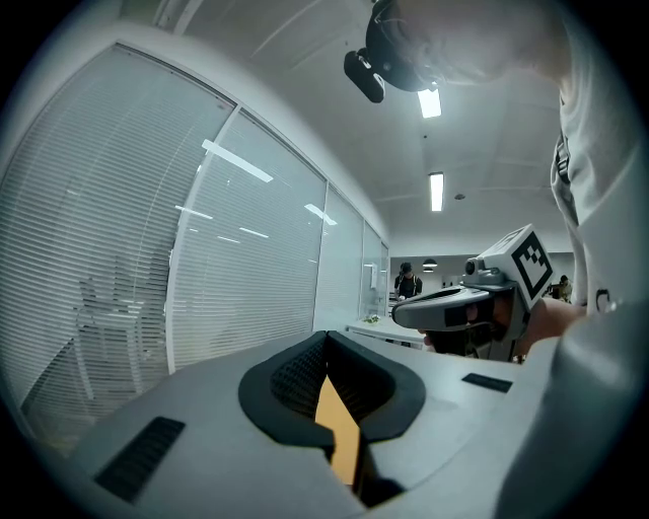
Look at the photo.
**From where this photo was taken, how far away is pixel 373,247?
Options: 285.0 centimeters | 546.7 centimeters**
285.0 centimeters

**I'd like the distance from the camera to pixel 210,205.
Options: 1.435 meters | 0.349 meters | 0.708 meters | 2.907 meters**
0.708 meters

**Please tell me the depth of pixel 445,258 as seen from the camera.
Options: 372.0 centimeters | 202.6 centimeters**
372.0 centimeters

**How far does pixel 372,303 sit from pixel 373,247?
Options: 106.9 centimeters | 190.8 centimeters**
106.9 centimeters

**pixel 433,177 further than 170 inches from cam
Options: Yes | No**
No

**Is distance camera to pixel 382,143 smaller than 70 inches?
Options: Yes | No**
No

